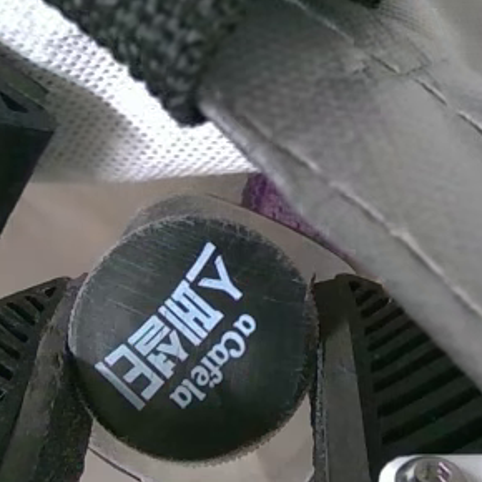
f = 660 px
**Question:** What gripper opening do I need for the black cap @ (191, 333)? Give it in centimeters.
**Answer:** 3.7 cm

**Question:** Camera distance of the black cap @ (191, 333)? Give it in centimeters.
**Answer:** 9.6 cm

